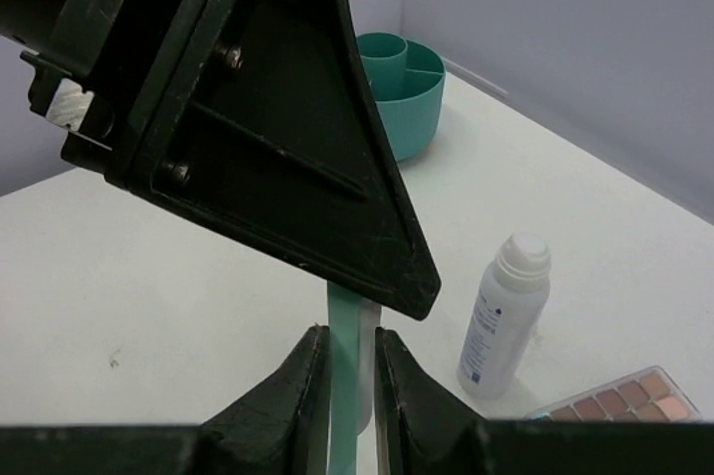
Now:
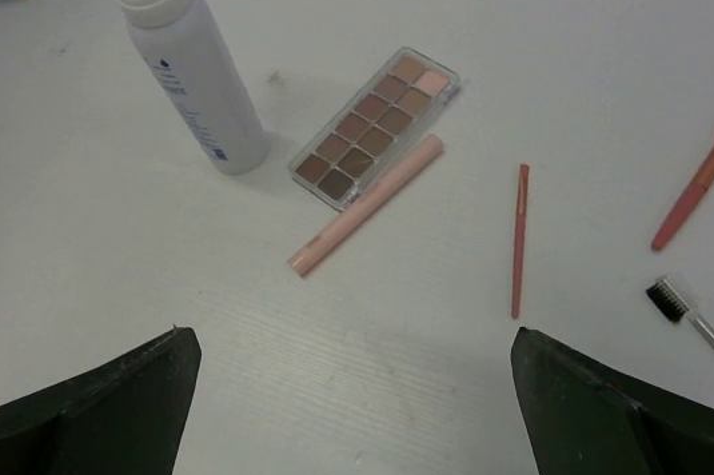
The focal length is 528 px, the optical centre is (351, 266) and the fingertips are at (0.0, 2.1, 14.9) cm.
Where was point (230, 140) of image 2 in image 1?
[490, 373]
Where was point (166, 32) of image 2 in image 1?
[512, 295]
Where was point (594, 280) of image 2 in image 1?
out of view
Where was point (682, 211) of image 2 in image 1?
out of view
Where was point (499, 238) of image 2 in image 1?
out of view
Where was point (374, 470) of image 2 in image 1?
out of view
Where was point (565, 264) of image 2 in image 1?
out of view
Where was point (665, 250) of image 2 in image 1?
out of view
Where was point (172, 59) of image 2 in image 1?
[505, 311]
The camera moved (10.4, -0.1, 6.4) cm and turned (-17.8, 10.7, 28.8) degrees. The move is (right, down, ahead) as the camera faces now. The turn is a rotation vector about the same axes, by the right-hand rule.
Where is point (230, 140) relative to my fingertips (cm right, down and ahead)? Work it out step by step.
Match in image 1: (490, 373)
Lens distortion: small
With the camera's turn undone = (490, 373) rotated by (17.8, -10.7, -28.8) degrees = (385, 159)
Disparity in x = 385 − 230 = 155 px
Pixels from centre = 385 − 351 = 34 px
Depth = (focal length × move right − pixels from centre × move ahead) ÷ disparity = (528 × 10.4 − 34 × 6.4) ÷ 155 = (5491.2 − 217.6) ÷ 155 = 5273.6 ÷ 155 = 34.0 cm
Right of the camera = (x − centre x) × depth ÷ focal length = (230 − 351) × 34.0 ÷ 528 = -7.8 cm
Down from the camera = (y − centre y) × depth ÷ focal length = (140 − 266) × 34.0 ÷ 528 = -8.1 cm
From the fingertips = (right, down, depth) − fingertips = (-7.8, -8.1, 34.0) − (0.0, 2.1, 14.9) = (-7.8, -10.2, 19.1) cm
Between the fingers? no
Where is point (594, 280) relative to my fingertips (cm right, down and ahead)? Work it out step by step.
Match in image 1: out of view, so can't triangulate
Depth by eye ≈ 30.9 cm
Right of the camera = (x − centre x) × depth ÷ focal length = (594 − 351) × 30.9 ÷ 528 = 14.2 cm
Down from the camera = (y − centre y) × depth ÷ focal length = (280 − 266) × 30.9 ÷ 528 = 0.8 cm
From the fingertips = (right, down, depth) − fingertips = (14.2, 0.8, 30.9) − (0.0, 2.1, 14.9) = (14.2, -1.3, 16.0) cm
Between the fingers? no
